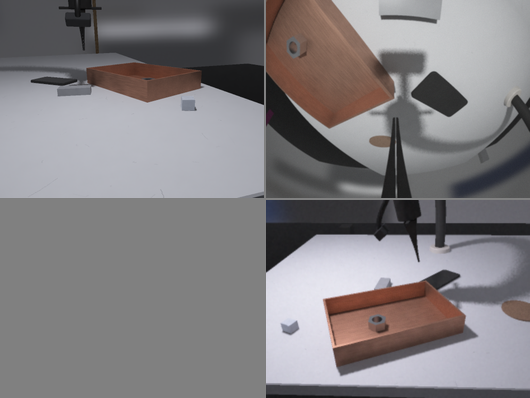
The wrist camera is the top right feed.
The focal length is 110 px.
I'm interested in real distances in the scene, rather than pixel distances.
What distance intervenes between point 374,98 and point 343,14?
15.2cm

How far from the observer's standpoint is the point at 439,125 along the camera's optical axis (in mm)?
320

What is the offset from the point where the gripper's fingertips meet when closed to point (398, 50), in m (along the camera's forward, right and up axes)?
(0.050, 0.003, 0.098)

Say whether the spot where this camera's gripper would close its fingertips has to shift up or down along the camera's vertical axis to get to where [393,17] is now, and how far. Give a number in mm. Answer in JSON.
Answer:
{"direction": "up", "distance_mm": 138}

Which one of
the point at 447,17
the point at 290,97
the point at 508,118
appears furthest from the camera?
the point at 508,118

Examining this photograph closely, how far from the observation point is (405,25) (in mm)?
134

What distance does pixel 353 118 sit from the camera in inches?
10.97

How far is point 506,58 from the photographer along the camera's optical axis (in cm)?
15.8

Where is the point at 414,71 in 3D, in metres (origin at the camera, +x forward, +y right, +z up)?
(0.191, 0.029, 0.049)

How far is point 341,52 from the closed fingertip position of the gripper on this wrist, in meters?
0.14

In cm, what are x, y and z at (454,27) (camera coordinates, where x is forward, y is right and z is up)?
(13.3, 9.2, 11.6)

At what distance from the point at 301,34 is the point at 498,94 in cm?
50.8

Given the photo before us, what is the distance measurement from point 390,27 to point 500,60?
0.837 feet

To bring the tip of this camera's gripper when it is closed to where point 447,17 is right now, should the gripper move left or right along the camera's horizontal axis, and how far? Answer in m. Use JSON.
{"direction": "right", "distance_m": 0.079}

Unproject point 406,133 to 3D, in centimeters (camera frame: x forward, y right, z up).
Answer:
(33.9, 2.7, -11.1)

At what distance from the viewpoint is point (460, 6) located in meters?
0.11

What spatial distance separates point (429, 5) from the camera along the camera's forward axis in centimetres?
10.0

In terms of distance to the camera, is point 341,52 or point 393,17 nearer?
point 393,17

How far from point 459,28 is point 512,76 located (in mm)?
250

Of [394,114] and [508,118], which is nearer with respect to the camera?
[394,114]

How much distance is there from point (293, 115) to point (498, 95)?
2546 millimetres

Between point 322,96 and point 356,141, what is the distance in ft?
0.77

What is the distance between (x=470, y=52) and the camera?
0.526ft

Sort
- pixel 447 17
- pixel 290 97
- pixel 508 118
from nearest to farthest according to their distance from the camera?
pixel 447 17 < pixel 290 97 < pixel 508 118

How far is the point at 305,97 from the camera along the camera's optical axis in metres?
0.19

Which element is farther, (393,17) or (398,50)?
(398,50)

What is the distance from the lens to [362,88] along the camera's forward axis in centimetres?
20.6
